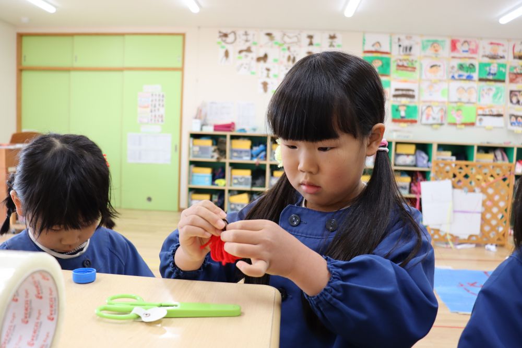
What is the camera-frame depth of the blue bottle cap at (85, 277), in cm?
60.8
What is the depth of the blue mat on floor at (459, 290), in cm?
255.3
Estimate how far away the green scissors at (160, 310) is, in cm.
50.3
